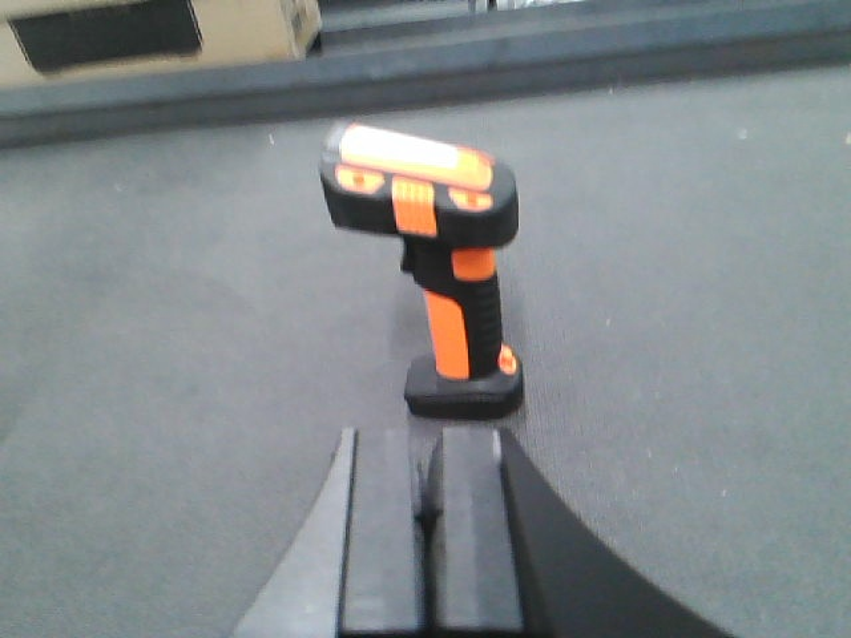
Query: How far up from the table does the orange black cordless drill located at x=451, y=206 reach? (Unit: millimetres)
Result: 183
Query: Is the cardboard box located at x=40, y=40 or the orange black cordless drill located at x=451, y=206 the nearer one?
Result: orange black cordless drill
